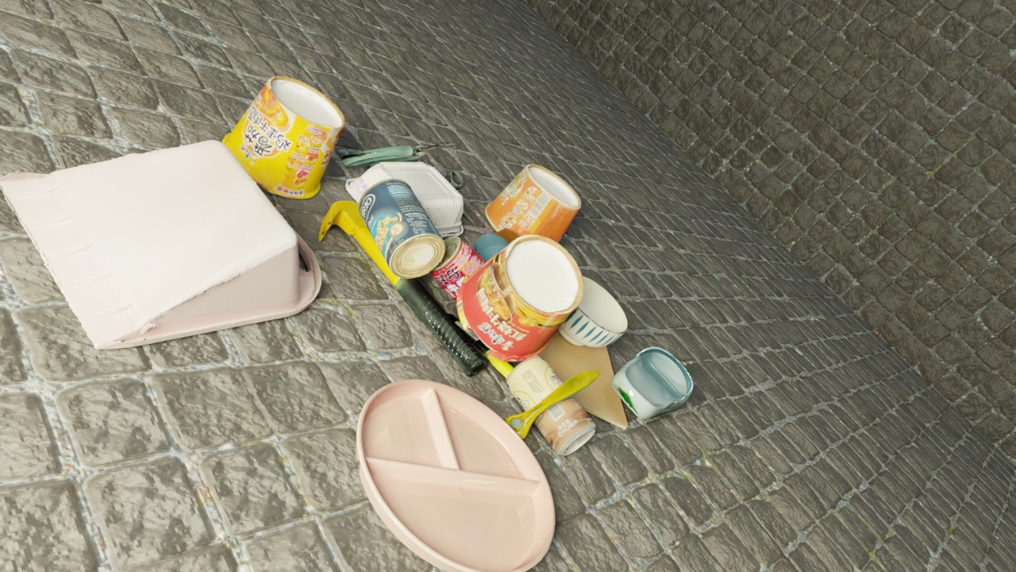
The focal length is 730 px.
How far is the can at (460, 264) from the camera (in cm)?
97.5
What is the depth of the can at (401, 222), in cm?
91.3
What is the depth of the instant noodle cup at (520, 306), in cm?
89.4
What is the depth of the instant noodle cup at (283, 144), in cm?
96.0
